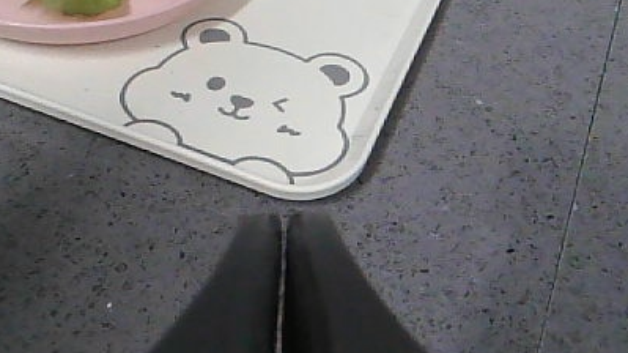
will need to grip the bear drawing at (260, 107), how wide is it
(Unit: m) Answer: 0.106 metres
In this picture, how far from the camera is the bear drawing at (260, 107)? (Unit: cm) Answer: 38.6 centimetres
